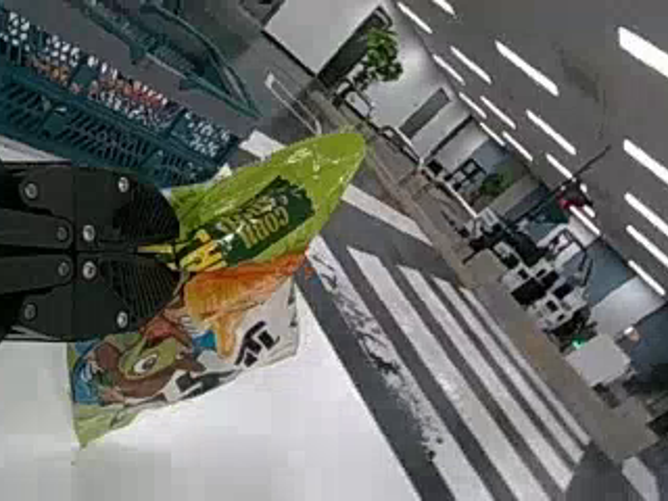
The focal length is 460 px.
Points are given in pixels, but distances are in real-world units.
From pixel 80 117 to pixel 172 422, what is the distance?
0.338m

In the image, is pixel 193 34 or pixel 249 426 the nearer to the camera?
pixel 249 426

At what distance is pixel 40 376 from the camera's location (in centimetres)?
31.4

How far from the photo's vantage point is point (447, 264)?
21.538 feet

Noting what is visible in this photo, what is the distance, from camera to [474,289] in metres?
6.592

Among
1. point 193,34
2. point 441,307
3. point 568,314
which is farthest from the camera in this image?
point 568,314

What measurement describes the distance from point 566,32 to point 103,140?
5.355 meters

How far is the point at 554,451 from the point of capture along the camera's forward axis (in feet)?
12.726

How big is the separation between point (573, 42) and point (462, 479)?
14.742ft

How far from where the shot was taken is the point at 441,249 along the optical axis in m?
6.718

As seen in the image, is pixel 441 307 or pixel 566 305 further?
pixel 566 305

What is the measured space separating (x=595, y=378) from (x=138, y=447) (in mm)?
8685

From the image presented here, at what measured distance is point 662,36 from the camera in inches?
132.75

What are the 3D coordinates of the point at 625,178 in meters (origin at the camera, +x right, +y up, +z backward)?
(4.445, 1.103, -7.017)

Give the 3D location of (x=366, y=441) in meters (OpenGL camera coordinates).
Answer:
(0.038, -0.229, -0.543)

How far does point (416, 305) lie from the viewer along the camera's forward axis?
3930mm

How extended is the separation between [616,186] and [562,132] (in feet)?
4.200

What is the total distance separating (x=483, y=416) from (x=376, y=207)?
3.018 meters

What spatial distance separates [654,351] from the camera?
12332 millimetres

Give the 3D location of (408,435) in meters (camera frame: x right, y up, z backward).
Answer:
(0.364, -0.916, -2.254)

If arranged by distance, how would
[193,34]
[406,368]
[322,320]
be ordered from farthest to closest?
[406,368], [322,320], [193,34]

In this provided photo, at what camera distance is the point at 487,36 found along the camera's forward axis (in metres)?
6.935

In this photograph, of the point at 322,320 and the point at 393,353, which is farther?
the point at 393,353
